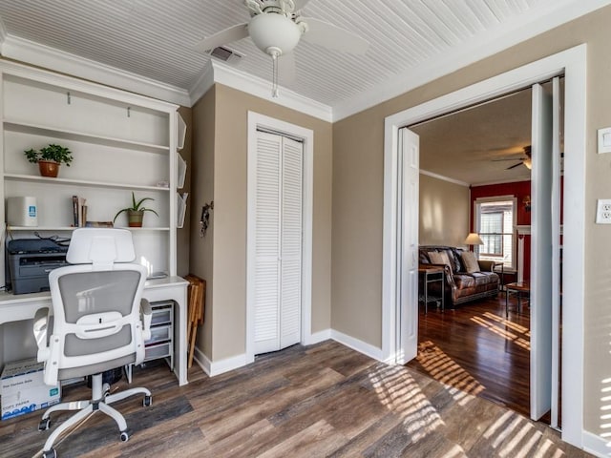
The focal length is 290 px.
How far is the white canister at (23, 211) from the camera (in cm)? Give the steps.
Endpoints: (6, 211), (37, 211)
Actual size ≈ 22.3 cm
Size in pixels = 37 − 6 = 31 px
Depth = focal length × actual size / size in pixels = 290 × 22.3 / 31 = 208.6 cm
